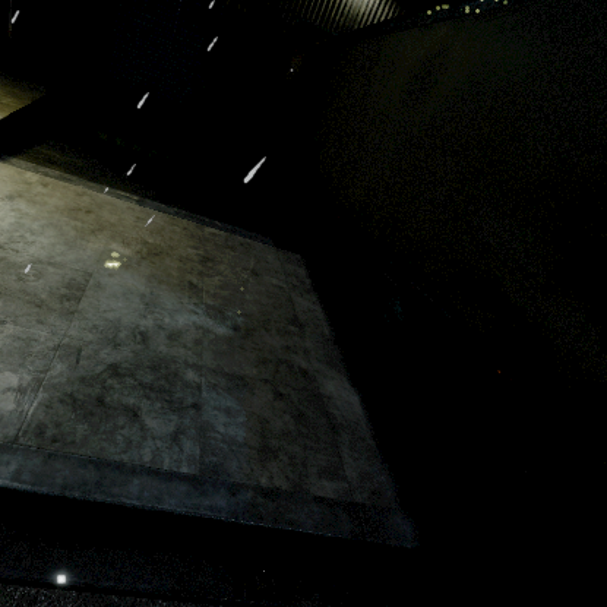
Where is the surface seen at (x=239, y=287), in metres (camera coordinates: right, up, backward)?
(-0.87, 0.20, -6.09)

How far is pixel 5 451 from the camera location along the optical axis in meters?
2.73

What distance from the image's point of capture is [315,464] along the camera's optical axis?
12.6ft

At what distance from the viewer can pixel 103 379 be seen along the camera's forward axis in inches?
144

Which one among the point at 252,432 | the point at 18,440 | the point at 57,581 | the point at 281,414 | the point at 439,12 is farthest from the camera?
the point at 439,12

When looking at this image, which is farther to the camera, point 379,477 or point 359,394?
point 359,394

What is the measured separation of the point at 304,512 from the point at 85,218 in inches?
187

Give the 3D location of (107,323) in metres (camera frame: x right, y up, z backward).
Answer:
(-1.88, -0.20, -4.29)

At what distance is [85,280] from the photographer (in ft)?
15.7

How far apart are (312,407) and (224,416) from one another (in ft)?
3.19

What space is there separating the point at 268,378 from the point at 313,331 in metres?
1.39

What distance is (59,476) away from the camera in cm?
275

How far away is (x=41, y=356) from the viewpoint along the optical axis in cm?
358

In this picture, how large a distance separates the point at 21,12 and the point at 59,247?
11414mm

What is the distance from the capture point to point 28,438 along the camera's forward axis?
2.91 meters

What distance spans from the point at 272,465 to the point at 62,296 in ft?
8.60

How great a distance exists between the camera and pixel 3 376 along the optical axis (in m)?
3.25

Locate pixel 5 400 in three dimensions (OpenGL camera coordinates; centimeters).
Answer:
(-212, -69, -308)

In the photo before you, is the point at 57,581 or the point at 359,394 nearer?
the point at 57,581

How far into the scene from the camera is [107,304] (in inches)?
179

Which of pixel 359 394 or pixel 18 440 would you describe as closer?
pixel 18 440

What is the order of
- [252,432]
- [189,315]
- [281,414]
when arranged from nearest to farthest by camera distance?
[252,432] < [281,414] < [189,315]

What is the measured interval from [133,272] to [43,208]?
169 centimetres
